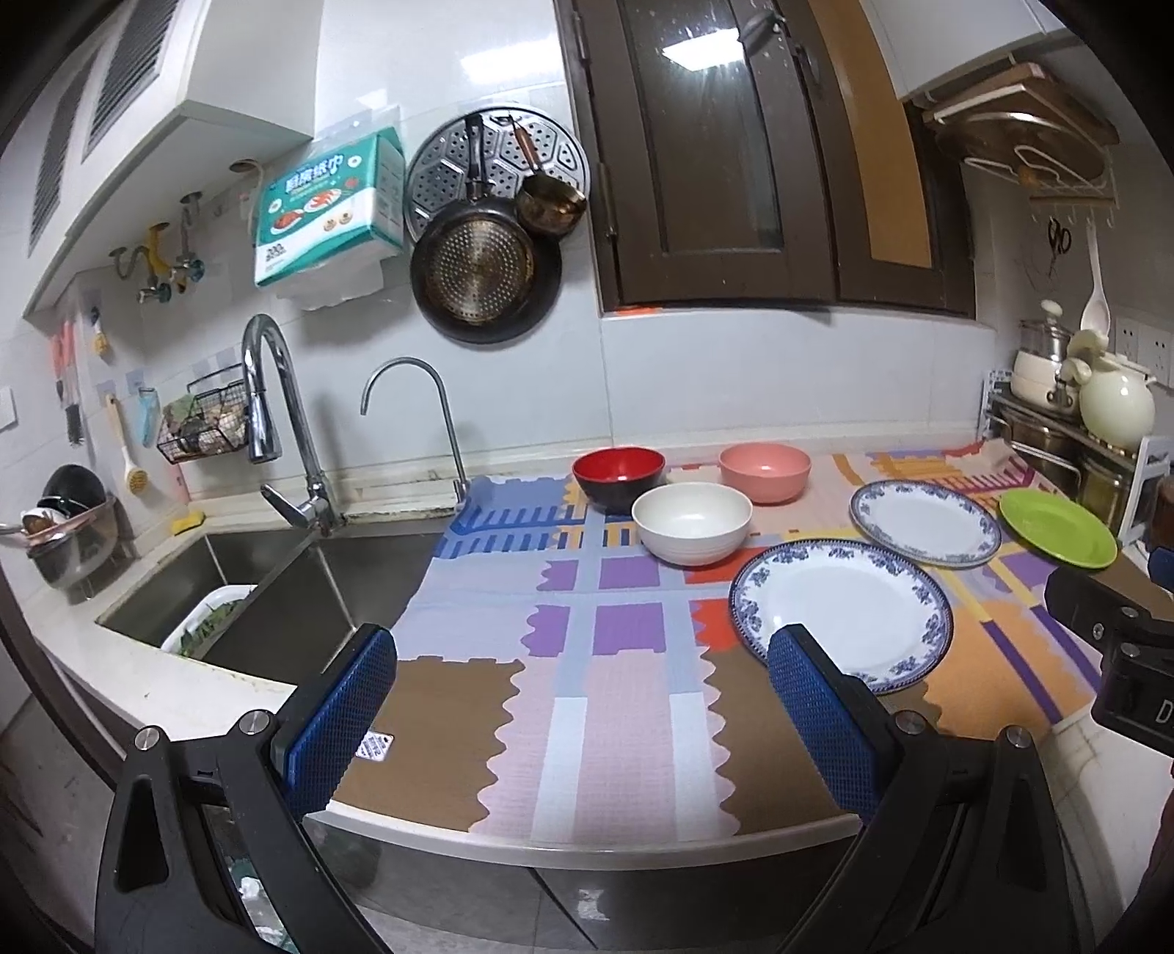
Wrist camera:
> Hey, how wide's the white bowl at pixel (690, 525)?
About 11.7 cm.
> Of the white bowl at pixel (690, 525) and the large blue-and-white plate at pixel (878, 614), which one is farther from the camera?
The white bowl.
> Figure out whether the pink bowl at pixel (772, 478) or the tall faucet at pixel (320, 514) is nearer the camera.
The pink bowl.
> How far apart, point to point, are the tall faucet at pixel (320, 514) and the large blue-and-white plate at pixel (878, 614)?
About 73.6 cm.
